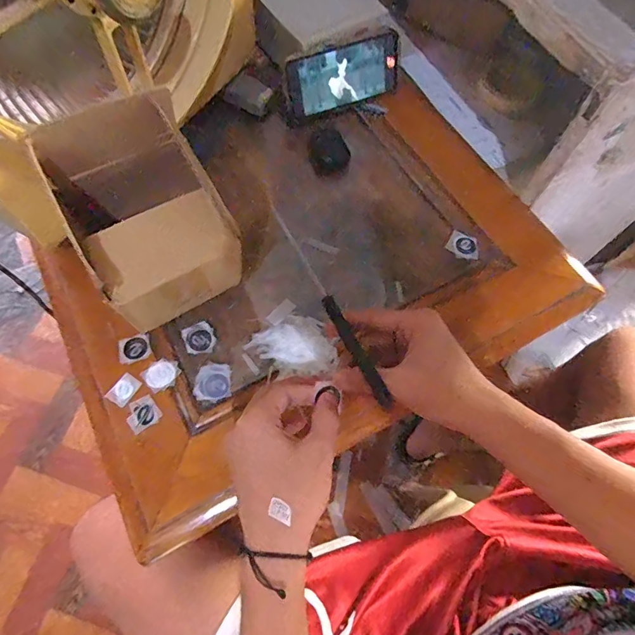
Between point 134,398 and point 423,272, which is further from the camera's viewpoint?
point 423,272

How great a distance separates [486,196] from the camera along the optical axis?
0.561m

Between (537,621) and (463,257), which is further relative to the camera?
(463,257)

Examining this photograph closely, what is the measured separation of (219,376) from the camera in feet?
1.469

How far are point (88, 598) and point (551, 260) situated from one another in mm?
1065

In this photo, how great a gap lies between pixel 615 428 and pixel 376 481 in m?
0.547

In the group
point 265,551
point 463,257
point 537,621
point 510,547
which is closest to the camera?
point 265,551

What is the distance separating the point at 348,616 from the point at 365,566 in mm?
57

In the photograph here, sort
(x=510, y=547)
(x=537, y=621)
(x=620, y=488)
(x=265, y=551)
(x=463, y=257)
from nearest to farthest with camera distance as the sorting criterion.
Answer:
(x=265, y=551)
(x=620, y=488)
(x=537, y=621)
(x=510, y=547)
(x=463, y=257)

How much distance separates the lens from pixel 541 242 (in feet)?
1.739

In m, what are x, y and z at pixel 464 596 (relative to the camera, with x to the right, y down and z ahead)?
(0.137, 0.261, 0.401)

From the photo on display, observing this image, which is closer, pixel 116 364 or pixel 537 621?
pixel 537 621

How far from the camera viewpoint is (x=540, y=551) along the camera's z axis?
40.5cm

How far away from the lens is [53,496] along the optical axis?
0.951m

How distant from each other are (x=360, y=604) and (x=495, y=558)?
0.453ft

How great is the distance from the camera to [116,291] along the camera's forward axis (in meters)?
0.375

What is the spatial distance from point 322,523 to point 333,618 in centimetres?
54.1

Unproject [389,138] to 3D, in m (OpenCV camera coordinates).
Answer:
(0.102, -0.253, 0.606)

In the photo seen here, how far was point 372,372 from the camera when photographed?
0.360 meters

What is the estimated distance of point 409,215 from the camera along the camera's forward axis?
0.556 metres

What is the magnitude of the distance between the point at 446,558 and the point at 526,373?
2.396 ft

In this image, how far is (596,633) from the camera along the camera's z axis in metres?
0.336

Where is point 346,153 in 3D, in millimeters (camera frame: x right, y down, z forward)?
(40, -226, 593)
